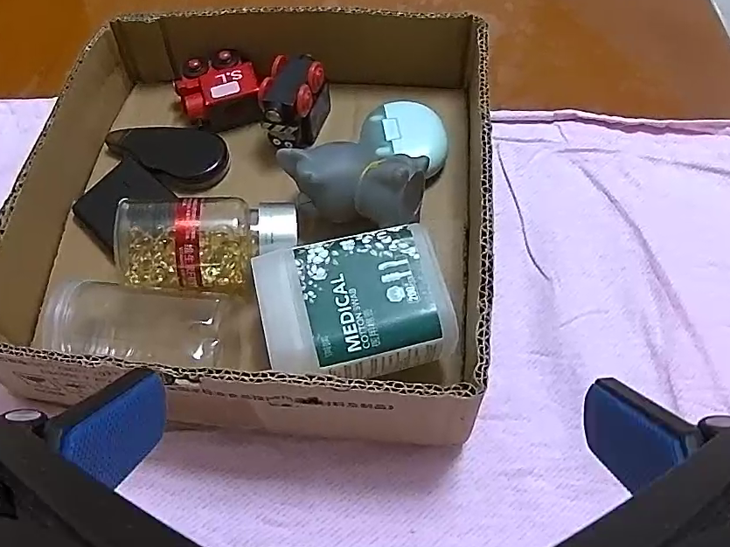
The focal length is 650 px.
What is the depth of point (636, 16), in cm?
50.9
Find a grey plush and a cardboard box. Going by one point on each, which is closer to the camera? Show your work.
Grey plush: pixel (344, 183), depth: about 33.1 cm
Cardboard box: pixel (382, 56), depth: about 41.5 cm
Depths: 33.1 < 41.5
Closer: grey plush
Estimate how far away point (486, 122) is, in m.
0.330
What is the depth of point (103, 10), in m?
0.524
